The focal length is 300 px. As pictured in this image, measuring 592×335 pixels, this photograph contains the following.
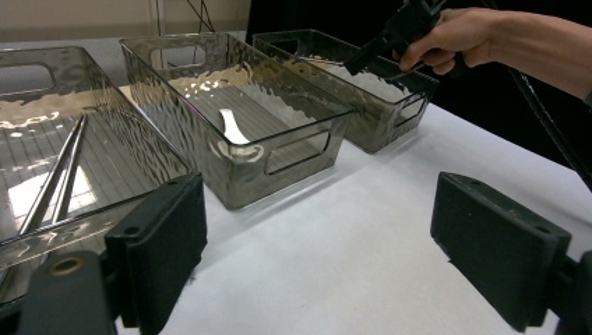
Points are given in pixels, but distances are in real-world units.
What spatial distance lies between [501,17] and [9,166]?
513mm

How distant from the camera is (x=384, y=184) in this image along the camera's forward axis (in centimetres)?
35.8

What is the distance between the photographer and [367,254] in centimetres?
27.3

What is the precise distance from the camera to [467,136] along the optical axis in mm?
500

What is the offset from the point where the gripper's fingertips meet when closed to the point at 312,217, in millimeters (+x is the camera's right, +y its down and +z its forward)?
(6, 41, 183)

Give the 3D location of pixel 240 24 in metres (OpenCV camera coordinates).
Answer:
(-0.317, -0.825, 1.738)

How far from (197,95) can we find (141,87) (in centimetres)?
9.7

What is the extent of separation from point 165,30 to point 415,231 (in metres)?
1.611

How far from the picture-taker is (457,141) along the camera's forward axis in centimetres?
47.9

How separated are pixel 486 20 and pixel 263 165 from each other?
29.2 centimetres

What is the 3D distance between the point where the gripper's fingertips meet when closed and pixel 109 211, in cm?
13.0

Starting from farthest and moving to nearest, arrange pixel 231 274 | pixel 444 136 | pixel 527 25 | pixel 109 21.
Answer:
1. pixel 109 21
2. pixel 444 136
3. pixel 527 25
4. pixel 231 274

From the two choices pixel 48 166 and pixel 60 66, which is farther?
pixel 60 66

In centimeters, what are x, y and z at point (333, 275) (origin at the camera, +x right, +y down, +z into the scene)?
(3.1, 8.9, 25.0)

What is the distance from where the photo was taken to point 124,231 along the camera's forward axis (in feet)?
0.213

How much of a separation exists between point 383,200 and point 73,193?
30.1 cm

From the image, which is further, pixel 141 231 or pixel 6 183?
pixel 6 183

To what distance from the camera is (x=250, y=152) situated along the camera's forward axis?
24.9cm

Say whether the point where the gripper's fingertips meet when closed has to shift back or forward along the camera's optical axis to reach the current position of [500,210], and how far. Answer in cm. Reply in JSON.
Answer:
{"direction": "back", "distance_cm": 4.4}

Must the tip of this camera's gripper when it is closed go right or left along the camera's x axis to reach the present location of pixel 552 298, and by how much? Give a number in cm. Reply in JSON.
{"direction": "right", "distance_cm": 4.3}

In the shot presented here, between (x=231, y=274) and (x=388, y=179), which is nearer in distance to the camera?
(x=231, y=274)

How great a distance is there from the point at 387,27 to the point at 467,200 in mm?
337

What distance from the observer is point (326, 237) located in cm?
27.9

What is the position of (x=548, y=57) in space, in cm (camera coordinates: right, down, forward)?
(26.1, -11.4, 31.2)

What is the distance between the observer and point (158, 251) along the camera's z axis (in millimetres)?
68

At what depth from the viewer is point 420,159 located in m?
0.417

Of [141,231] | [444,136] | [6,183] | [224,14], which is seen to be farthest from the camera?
[224,14]
